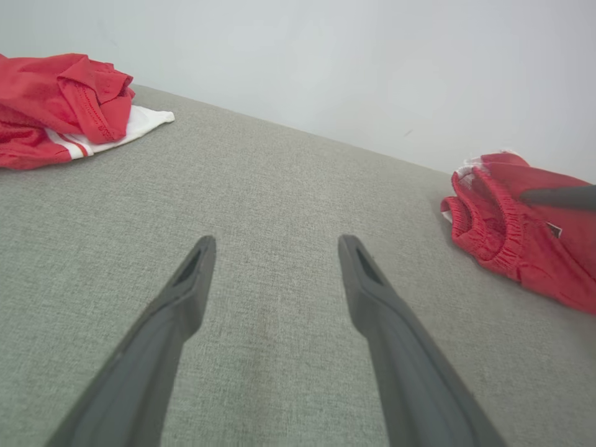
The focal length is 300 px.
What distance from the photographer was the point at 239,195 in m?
0.258

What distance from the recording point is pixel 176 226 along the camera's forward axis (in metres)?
0.213

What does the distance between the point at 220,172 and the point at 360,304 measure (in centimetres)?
22.2

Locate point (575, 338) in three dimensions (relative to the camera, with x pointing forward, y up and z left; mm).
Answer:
(259, -97, -236)

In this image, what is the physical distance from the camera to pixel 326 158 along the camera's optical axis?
1.210ft

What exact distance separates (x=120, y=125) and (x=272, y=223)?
17.1cm

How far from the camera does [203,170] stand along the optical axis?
272 mm

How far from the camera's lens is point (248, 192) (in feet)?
0.870

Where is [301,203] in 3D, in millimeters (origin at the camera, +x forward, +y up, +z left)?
(275, 18, -3)

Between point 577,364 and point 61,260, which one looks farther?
point 577,364

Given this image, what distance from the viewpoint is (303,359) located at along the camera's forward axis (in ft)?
0.568

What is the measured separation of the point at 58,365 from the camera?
133 millimetres

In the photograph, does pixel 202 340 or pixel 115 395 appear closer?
pixel 115 395

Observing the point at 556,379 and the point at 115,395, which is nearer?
the point at 115,395

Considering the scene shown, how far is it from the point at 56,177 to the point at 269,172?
18.0 cm

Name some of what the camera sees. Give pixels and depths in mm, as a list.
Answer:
- garment (546, 261): 264 mm

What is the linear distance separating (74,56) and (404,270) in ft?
1.101

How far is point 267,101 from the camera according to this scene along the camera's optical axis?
56.9 centimetres
